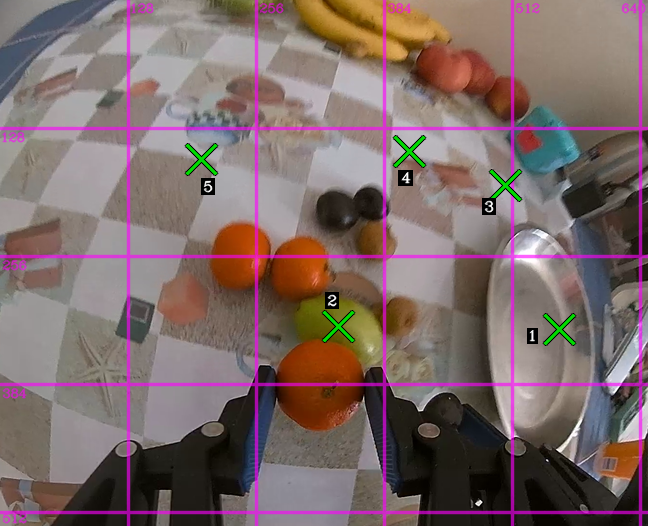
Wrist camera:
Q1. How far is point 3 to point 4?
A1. I'd say 14.6 centimetres.

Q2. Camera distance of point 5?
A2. Roughly 19.0 centimetres from the viewpoint.

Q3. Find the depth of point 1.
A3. About 26.7 centimetres from the camera.

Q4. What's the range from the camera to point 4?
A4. I'd say 25.8 centimetres.

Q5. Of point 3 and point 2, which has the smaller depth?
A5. Point 2, by the look of it.

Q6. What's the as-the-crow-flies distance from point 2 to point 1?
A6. Roughly 30.4 centimetres.

